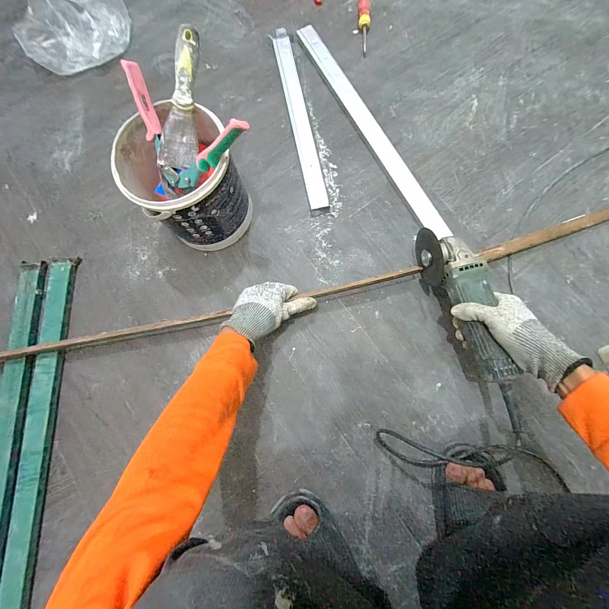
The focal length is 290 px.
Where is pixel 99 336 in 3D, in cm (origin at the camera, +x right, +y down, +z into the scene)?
(-39.7, 6.2, 56.0)

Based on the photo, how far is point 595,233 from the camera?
0.582 meters

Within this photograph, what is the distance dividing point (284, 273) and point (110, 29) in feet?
2.395

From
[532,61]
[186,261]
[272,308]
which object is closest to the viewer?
[272,308]

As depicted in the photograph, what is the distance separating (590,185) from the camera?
0.600 meters

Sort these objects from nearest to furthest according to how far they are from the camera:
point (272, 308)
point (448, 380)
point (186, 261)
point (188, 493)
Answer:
point (188, 493) < point (272, 308) < point (448, 380) < point (186, 261)

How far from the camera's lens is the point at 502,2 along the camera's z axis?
0.692 meters

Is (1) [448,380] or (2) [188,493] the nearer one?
(2) [188,493]

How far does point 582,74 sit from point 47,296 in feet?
4.126

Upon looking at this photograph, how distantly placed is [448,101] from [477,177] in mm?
194

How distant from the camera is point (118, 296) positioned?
0.601m

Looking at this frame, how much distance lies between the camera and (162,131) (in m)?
0.444

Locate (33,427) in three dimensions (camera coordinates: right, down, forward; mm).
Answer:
(-516, 235, 551)

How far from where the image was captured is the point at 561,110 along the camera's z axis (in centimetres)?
64.1

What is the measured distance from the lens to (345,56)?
2.178 ft

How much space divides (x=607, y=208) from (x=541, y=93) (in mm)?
297

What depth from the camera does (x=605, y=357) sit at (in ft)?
1.739

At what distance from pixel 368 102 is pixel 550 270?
0.518 m

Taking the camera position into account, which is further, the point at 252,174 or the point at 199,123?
the point at 252,174

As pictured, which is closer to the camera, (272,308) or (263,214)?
(272,308)

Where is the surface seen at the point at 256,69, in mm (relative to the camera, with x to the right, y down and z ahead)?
(-112, -553, 679)

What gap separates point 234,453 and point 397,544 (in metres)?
0.319

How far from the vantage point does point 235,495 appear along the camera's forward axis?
1.722 ft
